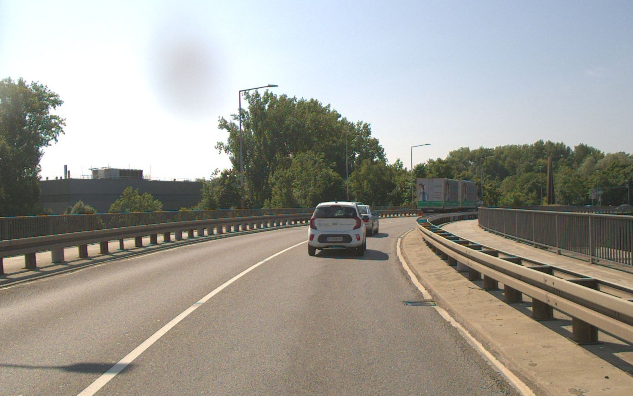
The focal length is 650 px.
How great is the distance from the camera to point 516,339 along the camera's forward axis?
697 cm

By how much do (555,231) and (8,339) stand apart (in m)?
13.1

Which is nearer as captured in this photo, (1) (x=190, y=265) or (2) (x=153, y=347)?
(2) (x=153, y=347)

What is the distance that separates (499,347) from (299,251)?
44.4 ft

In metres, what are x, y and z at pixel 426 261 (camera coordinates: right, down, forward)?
(2.65, 1.47, 15.70)

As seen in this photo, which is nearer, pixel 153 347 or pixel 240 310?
pixel 153 347

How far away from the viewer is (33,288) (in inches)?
448

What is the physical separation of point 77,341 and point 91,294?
376 centimetres

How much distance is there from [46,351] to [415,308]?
5.14 meters

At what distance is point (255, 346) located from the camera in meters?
6.97

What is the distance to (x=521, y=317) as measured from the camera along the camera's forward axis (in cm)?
809

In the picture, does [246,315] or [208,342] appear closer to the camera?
[208,342]

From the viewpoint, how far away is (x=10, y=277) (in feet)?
40.8

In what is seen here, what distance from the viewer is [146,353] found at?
6.53 m

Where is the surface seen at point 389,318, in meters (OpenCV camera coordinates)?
(0.98, 1.54, 8.68)

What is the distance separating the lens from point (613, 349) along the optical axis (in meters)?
6.20

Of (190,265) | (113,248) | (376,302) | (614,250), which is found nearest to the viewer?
(376,302)

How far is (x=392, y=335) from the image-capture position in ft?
24.8

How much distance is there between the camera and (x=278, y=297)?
34.5ft

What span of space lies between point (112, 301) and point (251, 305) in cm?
220

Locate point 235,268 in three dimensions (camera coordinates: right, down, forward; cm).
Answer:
(-186, 153, 1481)

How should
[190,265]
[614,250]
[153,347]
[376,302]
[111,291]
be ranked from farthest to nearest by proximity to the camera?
[190,265], [614,250], [111,291], [376,302], [153,347]

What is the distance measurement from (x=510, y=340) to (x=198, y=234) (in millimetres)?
21262
